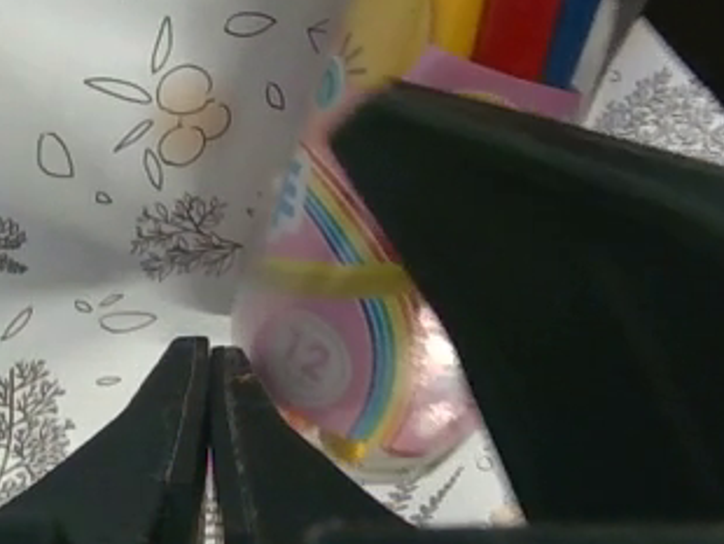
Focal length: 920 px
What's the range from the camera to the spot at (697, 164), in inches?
about 3.7in
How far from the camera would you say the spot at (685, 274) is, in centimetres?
about 9.2cm
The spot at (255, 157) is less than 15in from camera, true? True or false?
true
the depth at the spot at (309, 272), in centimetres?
about 13.6cm
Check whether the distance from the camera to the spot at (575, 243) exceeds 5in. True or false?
false
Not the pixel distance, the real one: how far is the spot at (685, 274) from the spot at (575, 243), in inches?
about 0.4in
